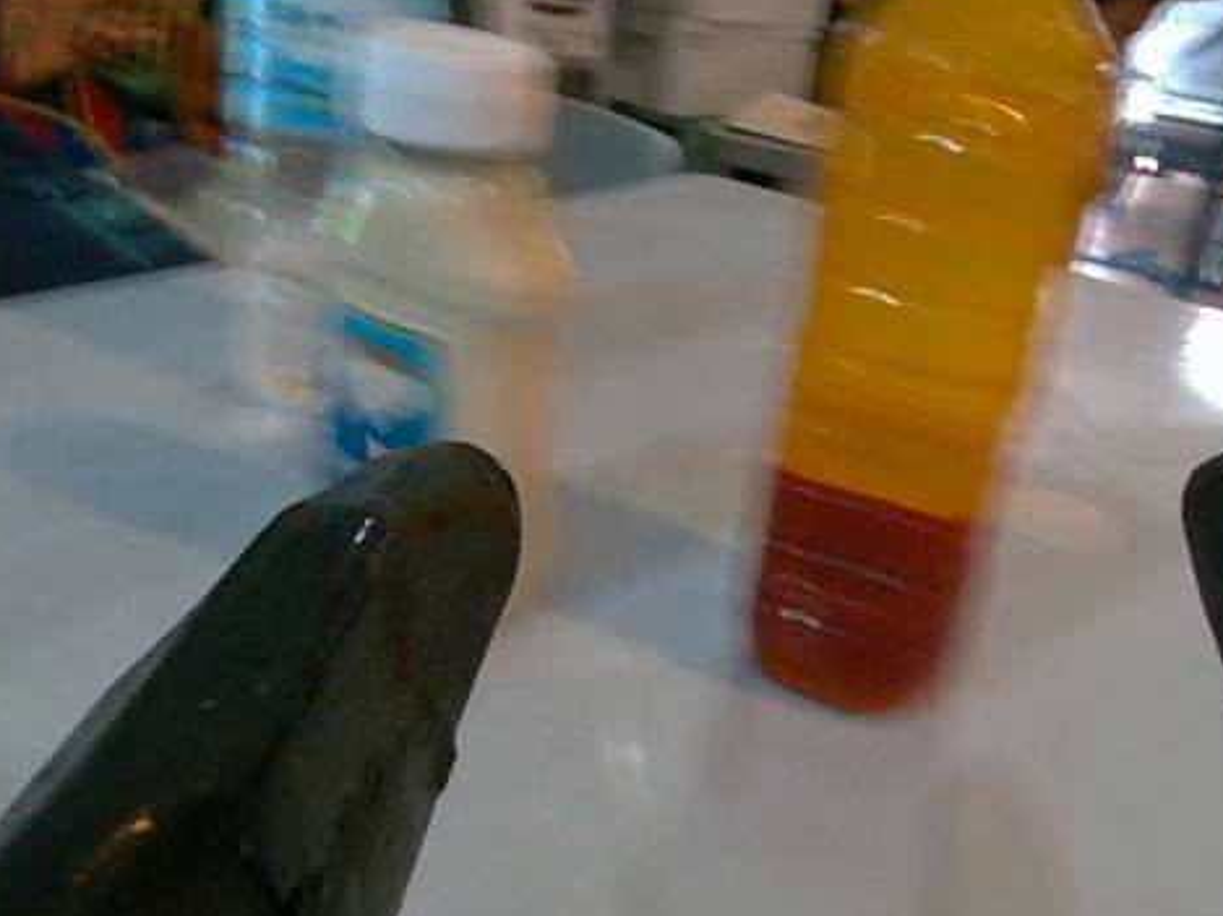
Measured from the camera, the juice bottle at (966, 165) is 21cm away.
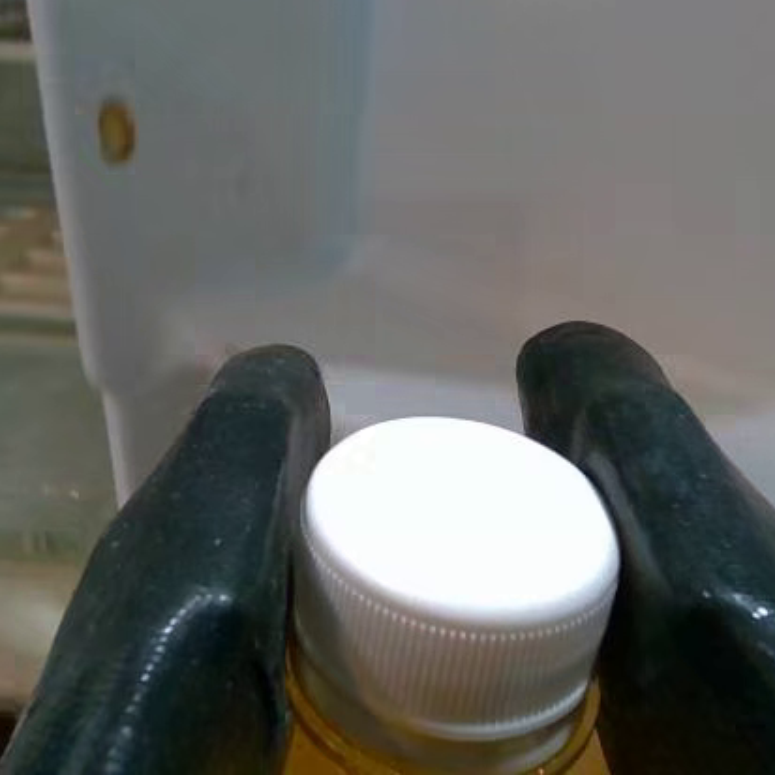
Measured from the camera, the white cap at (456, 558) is 6cm away.
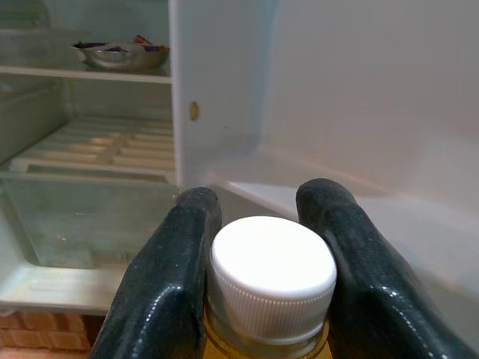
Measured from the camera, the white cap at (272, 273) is 6cm away.
